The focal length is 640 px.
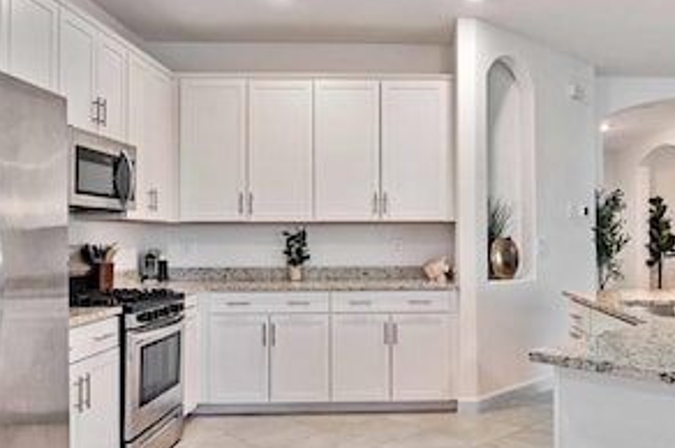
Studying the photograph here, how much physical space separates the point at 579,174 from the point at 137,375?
3772mm

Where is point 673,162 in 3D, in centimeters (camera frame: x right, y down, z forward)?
(614, -112, 1072)

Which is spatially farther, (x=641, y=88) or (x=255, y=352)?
(x=641, y=88)

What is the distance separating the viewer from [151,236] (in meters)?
5.12

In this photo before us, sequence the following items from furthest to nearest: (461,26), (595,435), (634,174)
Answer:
(634,174)
(461,26)
(595,435)

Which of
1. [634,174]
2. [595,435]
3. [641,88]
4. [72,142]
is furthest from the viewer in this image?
[634,174]

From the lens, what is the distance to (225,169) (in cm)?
488

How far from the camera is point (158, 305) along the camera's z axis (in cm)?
378

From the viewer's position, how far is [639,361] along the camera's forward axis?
5.13 ft

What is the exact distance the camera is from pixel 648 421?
1.56 m

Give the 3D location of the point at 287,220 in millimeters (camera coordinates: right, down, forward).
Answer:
(-324, -23, 4828)

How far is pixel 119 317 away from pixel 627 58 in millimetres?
4430

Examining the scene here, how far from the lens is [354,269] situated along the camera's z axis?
5093 mm

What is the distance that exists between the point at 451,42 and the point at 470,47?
1.93 ft

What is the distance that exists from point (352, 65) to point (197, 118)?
128cm

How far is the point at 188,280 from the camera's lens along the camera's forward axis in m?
5.13

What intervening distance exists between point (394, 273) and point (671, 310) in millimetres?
2227

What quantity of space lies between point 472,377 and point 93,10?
3.53m

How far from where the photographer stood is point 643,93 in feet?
19.0

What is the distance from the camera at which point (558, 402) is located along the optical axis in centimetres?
174

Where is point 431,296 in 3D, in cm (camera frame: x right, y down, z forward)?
(69, 52, 443)

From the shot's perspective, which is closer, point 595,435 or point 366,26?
point 595,435

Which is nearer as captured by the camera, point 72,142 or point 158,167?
point 72,142
